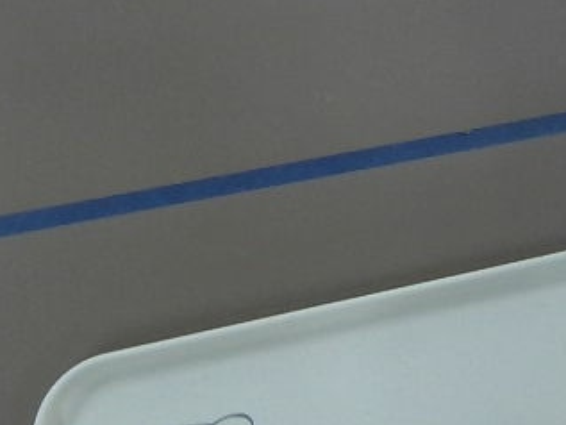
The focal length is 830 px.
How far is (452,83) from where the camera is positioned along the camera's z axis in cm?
39.8

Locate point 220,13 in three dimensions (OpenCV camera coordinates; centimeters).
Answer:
(-3.1, -9.9, 40.5)

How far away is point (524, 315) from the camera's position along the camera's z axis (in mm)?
370

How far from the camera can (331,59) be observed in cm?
40.0

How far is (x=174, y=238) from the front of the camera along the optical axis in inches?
14.89

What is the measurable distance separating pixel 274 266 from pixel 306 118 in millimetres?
73

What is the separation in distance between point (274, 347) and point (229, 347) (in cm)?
1.9

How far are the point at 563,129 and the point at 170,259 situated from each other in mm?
194

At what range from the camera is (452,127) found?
0.392 m

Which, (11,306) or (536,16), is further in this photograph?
(536,16)

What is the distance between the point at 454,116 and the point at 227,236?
12.2cm

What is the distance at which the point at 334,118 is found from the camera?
39.3 cm

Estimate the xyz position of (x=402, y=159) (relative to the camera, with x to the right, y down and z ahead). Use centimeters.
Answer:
(5.6, -2.5, 38.9)

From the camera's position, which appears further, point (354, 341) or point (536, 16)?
point (536, 16)

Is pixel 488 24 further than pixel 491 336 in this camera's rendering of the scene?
Yes

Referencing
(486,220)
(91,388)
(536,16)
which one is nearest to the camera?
(91,388)

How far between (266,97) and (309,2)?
0.055m

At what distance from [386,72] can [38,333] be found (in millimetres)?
201

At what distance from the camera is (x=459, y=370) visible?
0.364m

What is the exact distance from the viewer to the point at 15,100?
15.48 inches

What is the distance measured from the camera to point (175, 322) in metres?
0.369

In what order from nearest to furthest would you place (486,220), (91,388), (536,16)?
(91,388) < (486,220) < (536,16)

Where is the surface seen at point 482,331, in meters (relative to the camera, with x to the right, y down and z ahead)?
(0.087, 0.052, 0.368)
